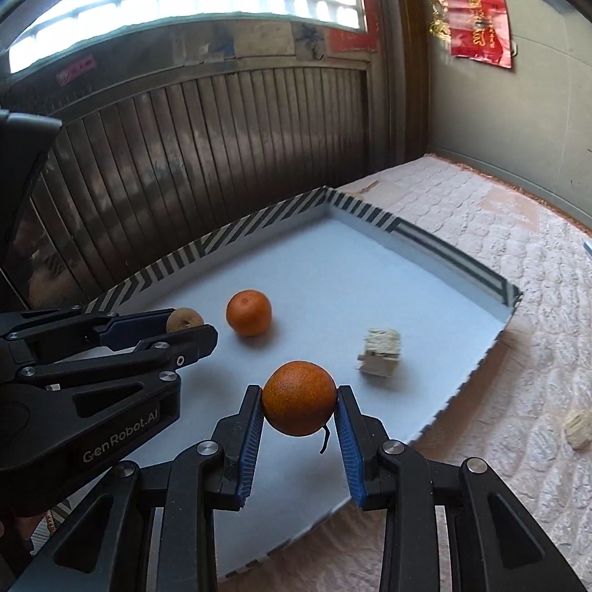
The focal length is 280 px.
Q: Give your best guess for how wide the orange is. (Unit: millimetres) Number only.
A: 30
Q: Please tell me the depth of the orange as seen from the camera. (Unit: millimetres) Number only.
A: 105
